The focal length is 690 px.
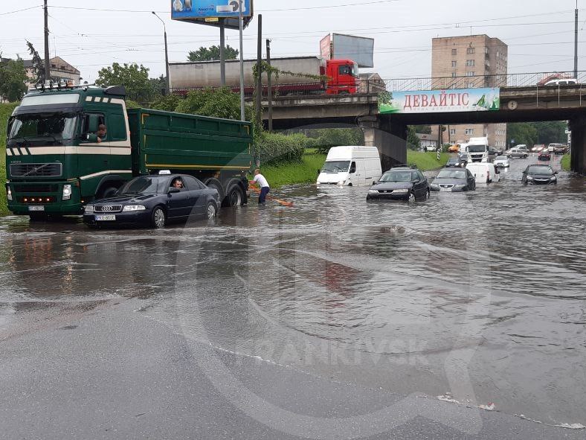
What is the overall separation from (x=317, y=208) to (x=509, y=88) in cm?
2686

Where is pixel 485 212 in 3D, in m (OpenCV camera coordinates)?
(5.98, -0.23, 21.22)

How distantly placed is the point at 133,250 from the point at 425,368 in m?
8.64

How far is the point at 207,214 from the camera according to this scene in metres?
19.4

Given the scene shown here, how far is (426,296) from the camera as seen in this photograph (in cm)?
850

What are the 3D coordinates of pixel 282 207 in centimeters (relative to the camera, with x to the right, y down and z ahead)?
(-34, -45, 2441)

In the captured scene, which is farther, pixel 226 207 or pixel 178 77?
pixel 178 77

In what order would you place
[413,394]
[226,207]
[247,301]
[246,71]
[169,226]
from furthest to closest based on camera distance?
[246,71]
[226,207]
[169,226]
[247,301]
[413,394]

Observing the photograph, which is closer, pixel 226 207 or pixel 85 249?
pixel 85 249

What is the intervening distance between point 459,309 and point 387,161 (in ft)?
155

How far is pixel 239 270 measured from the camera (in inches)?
422

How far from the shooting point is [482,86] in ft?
150

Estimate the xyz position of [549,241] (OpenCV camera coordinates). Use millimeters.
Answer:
(5264, 443, 13943)

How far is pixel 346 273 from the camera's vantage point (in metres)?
10.3

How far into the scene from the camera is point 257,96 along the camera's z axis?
44048mm

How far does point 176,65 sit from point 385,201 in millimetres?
32106

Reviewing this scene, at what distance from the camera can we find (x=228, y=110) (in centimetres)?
4195

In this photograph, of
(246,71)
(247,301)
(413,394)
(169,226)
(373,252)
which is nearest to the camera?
(413,394)

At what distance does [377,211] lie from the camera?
853 inches

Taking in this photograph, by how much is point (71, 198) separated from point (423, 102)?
33.4 m

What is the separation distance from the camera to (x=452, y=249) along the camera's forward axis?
12855 millimetres

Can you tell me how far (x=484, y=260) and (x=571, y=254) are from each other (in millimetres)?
1805

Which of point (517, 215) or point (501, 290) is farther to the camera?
point (517, 215)
